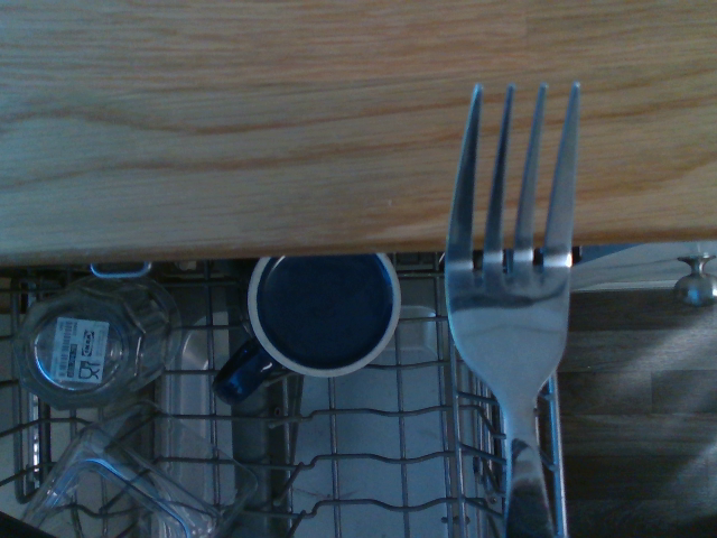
How much distance separates the camera from the spot at pixel (269, 34) in cm? Number only.
=> 21.1
How far does the camera sit from the spot at pixel (639, 132) in cm? Number only.
=> 20.1
How far back from the lens is the spot at pixel (374, 45) in cm? Number only.
=> 20.8
Please verify whether the lens is less than 8.6 centimetres from the spot at pixel (454, 65). (Y/N)
=> N
What's the depth to the spot at pixel (674, 158) in cm? Number only.
=> 20.0
What is the depth value of the spot at pixel (580, 404) in cm? Number only.
=> 89.5
Estimate the distance between the camera and the spot at pixel (666, 359). Give it in cm. Number only.
=> 88.9
